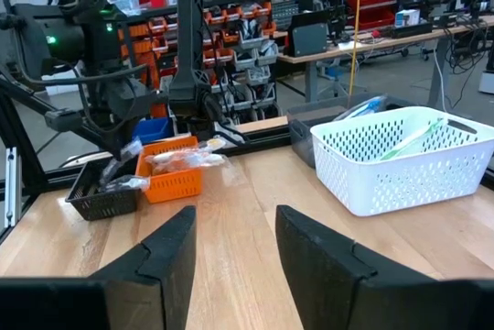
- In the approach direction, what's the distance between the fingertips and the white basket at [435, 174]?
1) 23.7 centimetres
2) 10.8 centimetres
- 1
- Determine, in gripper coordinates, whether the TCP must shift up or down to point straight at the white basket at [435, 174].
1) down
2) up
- 1
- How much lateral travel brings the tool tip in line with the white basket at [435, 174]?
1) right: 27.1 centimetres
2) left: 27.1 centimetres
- 1
